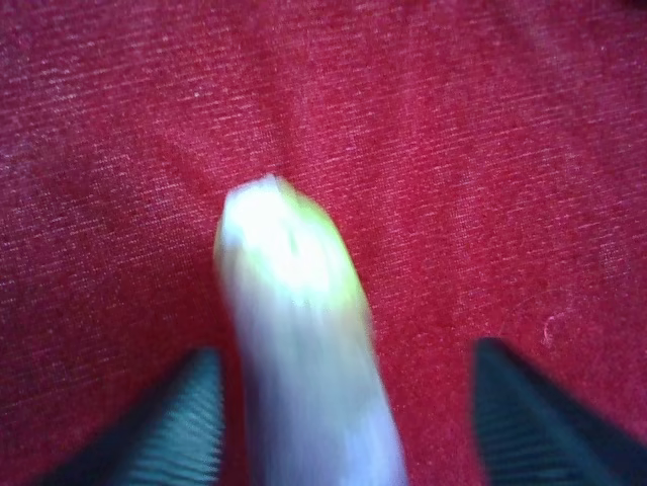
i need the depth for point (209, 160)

Around 6.6 inches.

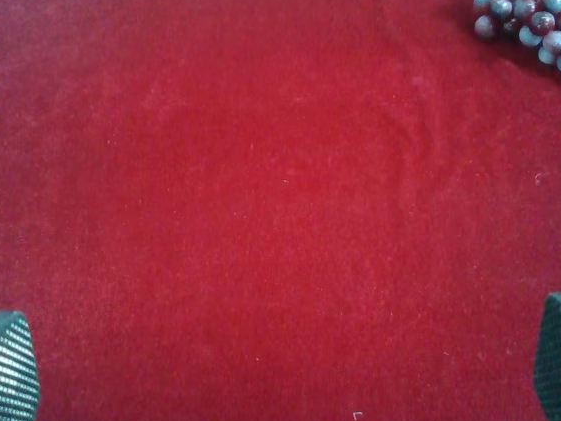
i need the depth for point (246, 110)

Around 19.0 inches.

